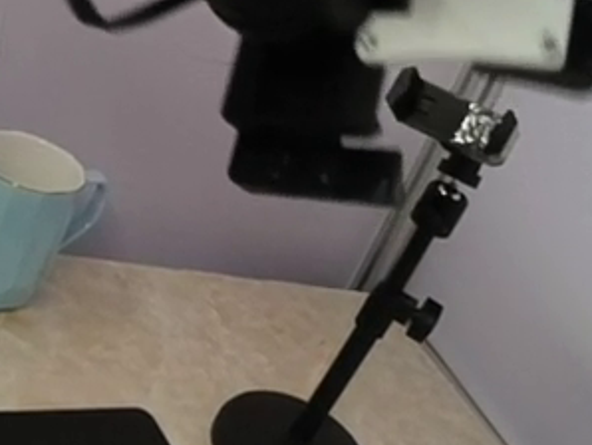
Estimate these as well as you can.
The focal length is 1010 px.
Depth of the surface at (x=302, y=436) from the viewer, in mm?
693 mm
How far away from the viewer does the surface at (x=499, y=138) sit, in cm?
55 cm
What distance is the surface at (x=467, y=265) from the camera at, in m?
0.96 m
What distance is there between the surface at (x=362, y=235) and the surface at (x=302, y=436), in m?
0.35 m
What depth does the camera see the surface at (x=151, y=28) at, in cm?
79 cm
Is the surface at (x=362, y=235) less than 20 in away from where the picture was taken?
No
